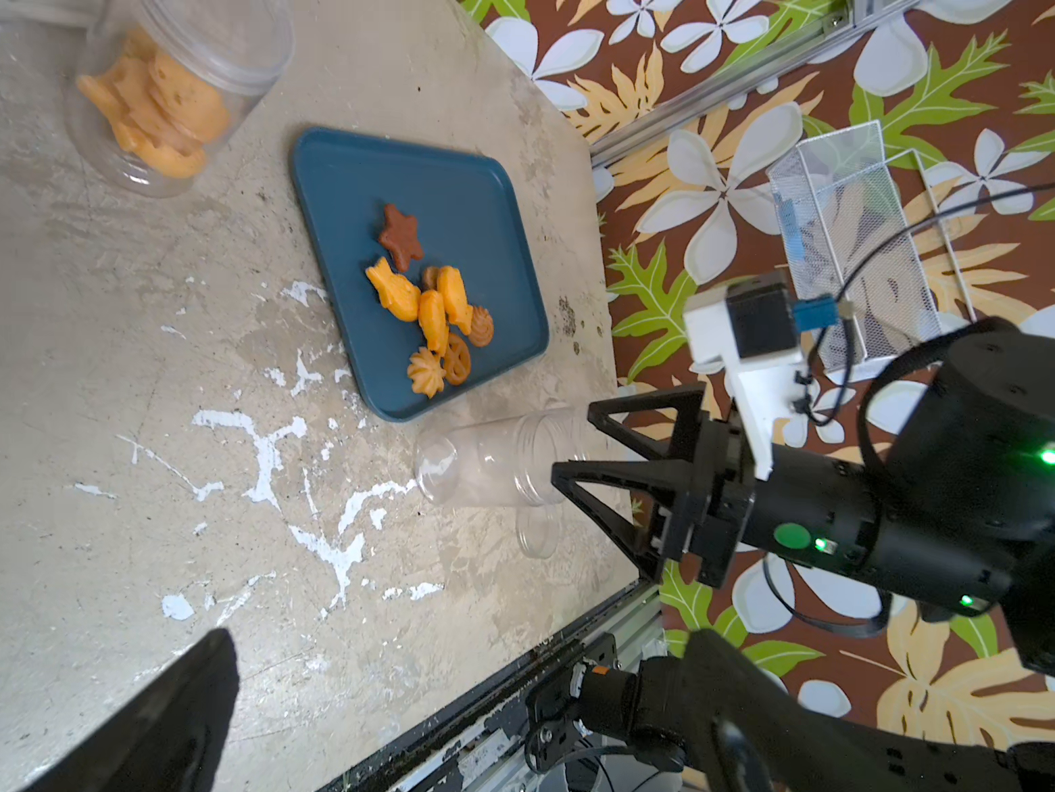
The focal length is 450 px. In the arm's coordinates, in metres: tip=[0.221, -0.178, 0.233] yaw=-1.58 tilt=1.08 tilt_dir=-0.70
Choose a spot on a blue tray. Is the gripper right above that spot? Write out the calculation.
Blue tray: pixel (355, 173)
Spot straight below the gripper: (134, 589)
Gap right in the picture ≈ 0.102 m
Gap up in the picture ≈ 0.297 m
Picture right, in the arm's axes = (cos(yaw), sin(yaw)) = (cos(-1.58), sin(-1.58)) = (-0.009, -1.000)
Picture up, in the arm's axes = (-sin(yaw), cos(yaw)) = (1.000, -0.009)
Move = gap right * picture right + gap up * picture up = 0.102 * (-0.009, -1.000) + 0.297 * (1.000, -0.009) = (0.296, -0.105) m
New position = tip + move = (0.221, -0.178) + (0.296, -0.105) = (0.517, -0.283) m
Distance to move = sqrt(0.296^2 + (-0.105)^2) = 0.314 m
Lined up (within 0.02 m)? 0.314 >= 0.02, so no
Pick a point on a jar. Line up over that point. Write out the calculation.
Jar: pixel (206, 40)
Spot straight below the gripper: (134, 589)
Gap right in the picture ≈ -0.042 m (as if seen from straight overhead; perspective puts the point's pixel right of the landing spot)
Gap up in the picture ≈ 0.199 m
Picture right, in the arm's axes = (cos(yaw), sin(yaw)) = (cos(-1.58), sin(-1.58)) = (-0.009, -1.000)
Picture up, in the arm's axes = (-sin(yaw), cos(yaw)) = (1.000, -0.009)
Move = gap right * picture right + gap up * picture up = -0.042 * (-0.009, -1.000) + 0.199 * (1.000, -0.009) = (0.199, 0.040) m
New position = tip + move = (0.221, -0.178) + (0.199, 0.040) = (0.420, -0.138) m
Distance to move = sqrt(0.199^2 + 0.040^2) = 0.203 m
Lined up before the move (within 0.02 m)? 0.203 >= 0.02, so no
